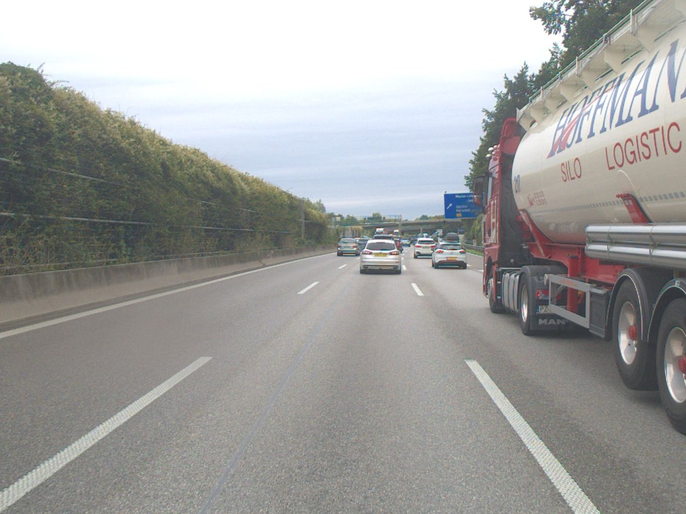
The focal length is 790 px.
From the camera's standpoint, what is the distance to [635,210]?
8186 mm

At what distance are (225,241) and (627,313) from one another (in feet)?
98.0

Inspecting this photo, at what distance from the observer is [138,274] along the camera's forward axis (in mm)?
21571

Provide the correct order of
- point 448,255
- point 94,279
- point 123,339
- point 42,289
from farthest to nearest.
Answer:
point 448,255, point 94,279, point 42,289, point 123,339

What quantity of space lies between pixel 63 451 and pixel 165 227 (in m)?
20.7

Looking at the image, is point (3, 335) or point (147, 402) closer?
point (147, 402)

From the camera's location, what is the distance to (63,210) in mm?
18027

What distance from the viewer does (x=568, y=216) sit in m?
11.1

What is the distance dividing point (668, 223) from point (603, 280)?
3.46 meters

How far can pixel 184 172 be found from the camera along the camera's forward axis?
27.8 m

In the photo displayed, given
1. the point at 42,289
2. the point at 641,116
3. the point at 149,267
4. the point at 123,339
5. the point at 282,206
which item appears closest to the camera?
the point at 641,116

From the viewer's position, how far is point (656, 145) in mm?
6919

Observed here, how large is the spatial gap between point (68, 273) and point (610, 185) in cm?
1215

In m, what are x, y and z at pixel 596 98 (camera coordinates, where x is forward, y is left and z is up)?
(8.96, -2.94, 1.75)

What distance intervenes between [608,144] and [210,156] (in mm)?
28141

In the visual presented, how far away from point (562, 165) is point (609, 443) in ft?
17.1

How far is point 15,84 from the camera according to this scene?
52.7 feet

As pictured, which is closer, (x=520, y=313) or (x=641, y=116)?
(x=641, y=116)

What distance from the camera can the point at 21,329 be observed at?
13.2 meters

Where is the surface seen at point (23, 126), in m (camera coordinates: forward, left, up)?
(16.12, 6.38, 2.50)

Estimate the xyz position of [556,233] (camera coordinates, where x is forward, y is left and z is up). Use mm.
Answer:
(12461, -3406, 354)

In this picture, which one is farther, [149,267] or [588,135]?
[149,267]

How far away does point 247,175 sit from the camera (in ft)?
142
